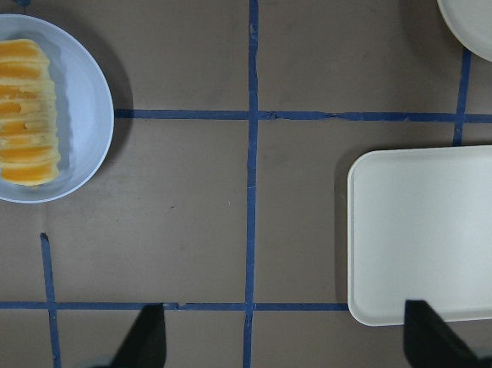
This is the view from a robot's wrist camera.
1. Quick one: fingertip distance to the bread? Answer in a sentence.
The distance from the fingertips to the bread is 0.365 meters.
